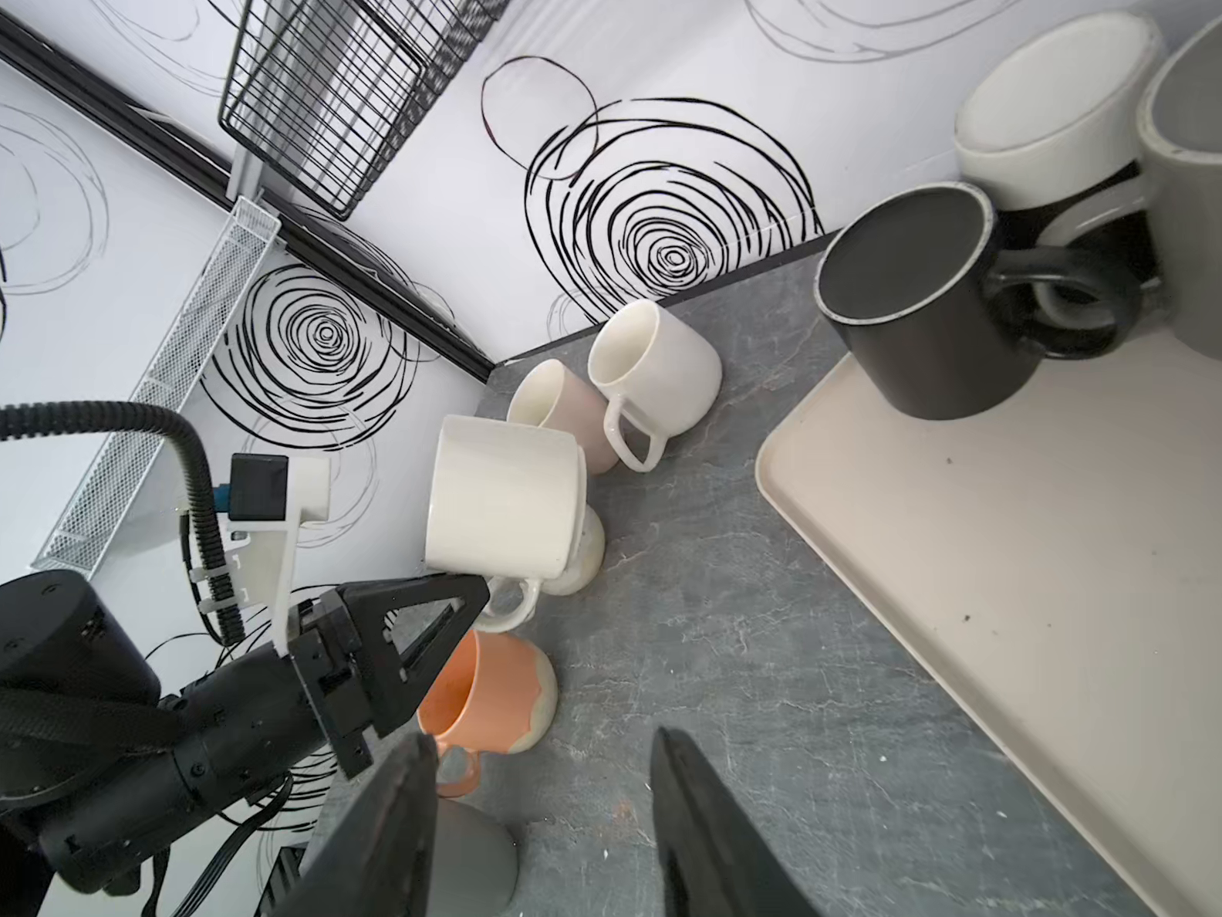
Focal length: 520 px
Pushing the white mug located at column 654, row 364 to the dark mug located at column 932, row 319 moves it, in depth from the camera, closer
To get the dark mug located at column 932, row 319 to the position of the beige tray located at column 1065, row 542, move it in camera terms 5.9 centimetres to the right, 9.9 centimetres down and 0.5 centimetres back.
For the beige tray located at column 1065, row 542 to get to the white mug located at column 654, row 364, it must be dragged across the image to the left.
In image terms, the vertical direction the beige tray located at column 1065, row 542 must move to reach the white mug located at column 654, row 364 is up.
